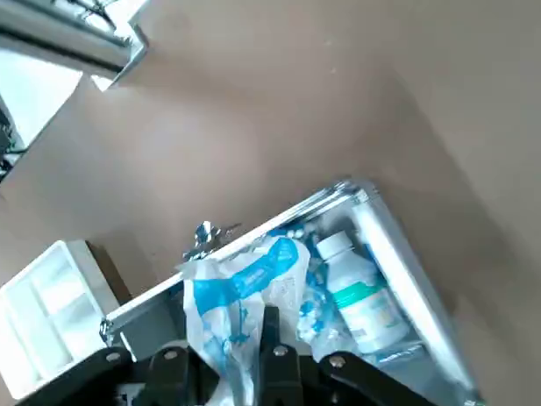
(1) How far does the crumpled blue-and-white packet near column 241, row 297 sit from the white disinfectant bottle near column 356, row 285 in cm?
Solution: Roughly 16.8 cm.
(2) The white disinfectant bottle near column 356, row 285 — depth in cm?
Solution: Roughly 27.7 cm.
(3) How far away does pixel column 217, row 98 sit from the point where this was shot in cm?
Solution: Roughly 35.8 cm.
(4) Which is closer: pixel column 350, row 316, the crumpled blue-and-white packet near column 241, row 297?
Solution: The crumpled blue-and-white packet near column 241, row 297.
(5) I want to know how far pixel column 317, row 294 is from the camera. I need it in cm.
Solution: Roughly 30.0 cm.
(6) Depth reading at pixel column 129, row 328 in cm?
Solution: Roughly 30.4 cm.
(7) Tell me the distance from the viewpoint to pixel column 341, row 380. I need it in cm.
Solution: Roughly 9.5 cm.
